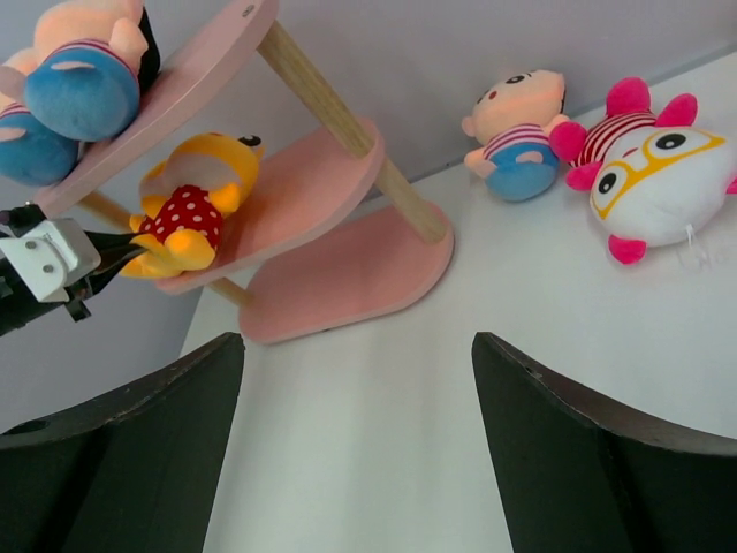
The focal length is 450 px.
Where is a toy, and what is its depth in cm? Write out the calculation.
Pixel: (513, 120)
Edges: (511, 78), (519, 200)
Size in the image = √((519 - 511)² + (200 - 78)²) = 122 px
Physical size ≈ 15.4 cm
Depth = focal length × physical size / size in the image = 450 × 15.4 / 122 = 56.8 cm
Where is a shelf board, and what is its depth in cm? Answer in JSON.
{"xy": [370, 267], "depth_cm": 63.2}
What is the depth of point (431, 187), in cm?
68.6
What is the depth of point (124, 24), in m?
0.386
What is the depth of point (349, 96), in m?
0.650
